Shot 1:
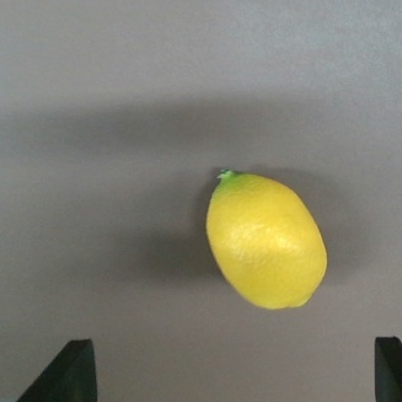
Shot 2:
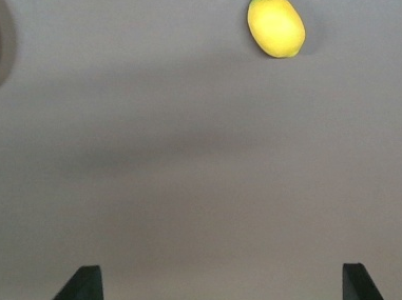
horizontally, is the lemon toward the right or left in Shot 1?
right
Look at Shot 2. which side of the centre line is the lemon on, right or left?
right
